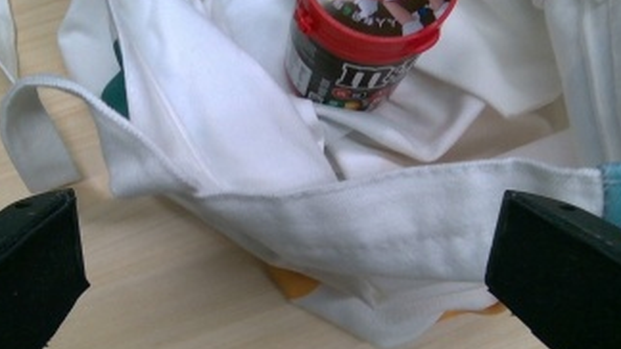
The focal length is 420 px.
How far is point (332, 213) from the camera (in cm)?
12.8
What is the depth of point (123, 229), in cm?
22.4
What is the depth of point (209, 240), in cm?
22.1
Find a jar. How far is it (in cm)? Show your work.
Position in the image: (367, 33)
Opposite edges: (290, 42), (436, 42)
Size in pixels = 436 - 290 = 146 px
Real size ~ 6.1 cm
Distance from the camera = focal length * real size / size in pixels = 420 * 6.1 / 146 = 17.5 cm
